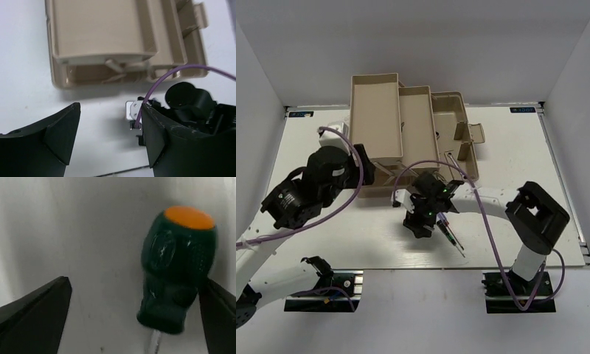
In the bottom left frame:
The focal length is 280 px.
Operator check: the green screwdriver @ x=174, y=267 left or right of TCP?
right
